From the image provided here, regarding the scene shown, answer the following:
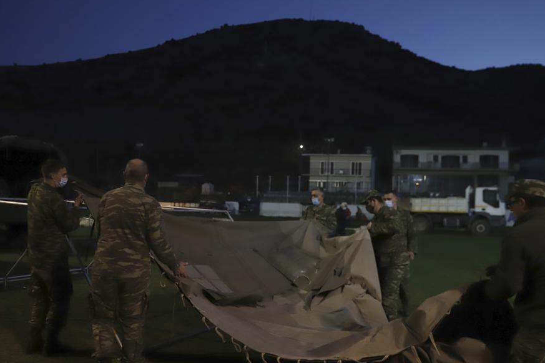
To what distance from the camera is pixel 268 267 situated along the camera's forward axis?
6.44 m

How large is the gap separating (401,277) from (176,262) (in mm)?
3825

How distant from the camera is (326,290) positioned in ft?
19.8

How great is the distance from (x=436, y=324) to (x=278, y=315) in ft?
7.08

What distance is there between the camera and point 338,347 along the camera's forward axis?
394 cm

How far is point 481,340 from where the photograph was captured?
3.51m

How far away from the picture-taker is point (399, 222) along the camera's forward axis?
680 cm

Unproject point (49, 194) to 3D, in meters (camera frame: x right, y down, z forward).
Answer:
(-2.25, 0.14, 4.92)

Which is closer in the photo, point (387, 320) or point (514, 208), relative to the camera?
point (514, 208)

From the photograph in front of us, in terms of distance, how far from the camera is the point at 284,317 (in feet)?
17.4

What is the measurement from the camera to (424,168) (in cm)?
5152

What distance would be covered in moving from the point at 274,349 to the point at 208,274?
5.67 feet

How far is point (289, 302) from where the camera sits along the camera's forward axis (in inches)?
234

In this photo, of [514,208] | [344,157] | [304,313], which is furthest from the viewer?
[344,157]

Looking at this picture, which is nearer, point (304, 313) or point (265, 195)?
point (304, 313)

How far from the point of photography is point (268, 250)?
6664 millimetres

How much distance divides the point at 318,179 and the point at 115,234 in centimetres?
5359

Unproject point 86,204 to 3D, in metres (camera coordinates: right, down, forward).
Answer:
(-1.79, 0.22, 4.70)

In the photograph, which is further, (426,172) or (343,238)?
(426,172)

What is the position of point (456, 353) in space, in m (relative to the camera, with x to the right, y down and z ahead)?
(1.32, 1.24, 3.49)

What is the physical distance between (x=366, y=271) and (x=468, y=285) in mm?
2492

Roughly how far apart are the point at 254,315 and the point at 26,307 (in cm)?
400

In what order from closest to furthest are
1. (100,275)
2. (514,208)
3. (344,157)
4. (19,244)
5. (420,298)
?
(514,208) → (100,275) → (420,298) → (19,244) → (344,157)
